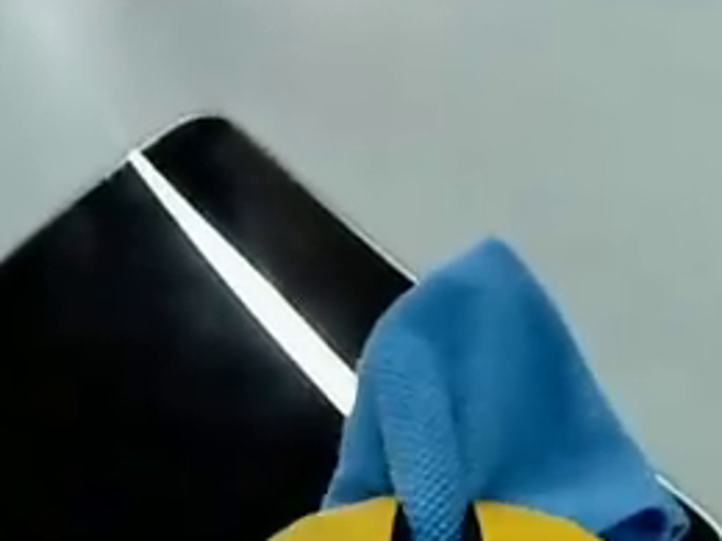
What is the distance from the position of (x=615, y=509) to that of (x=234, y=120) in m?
0.176

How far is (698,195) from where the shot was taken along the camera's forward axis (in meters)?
0.171

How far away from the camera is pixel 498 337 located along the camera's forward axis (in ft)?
0.415

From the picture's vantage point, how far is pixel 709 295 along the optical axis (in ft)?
0.503

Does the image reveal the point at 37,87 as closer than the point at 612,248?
No

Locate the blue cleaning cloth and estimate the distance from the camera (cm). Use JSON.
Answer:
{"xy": [476, 395], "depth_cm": 11.9}

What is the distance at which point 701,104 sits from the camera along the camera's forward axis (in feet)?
0.628

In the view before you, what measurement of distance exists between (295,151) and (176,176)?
4.2 cm

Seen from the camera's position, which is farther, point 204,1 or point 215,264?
point 204,1

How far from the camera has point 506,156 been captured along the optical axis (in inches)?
7.34

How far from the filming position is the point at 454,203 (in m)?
0.179

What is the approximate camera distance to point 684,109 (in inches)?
7.51

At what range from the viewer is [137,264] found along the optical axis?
17.7 centimetres

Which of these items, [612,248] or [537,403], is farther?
[612,248]

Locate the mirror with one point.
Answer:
(109,395)

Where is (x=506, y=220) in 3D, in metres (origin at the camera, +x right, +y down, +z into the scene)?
(0.044, -0.015, 0.174)

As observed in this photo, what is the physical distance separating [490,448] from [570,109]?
13.3 cm

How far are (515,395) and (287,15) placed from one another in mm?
195

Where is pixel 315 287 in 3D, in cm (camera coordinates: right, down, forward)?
(-1.3, 0.5, 16.5)
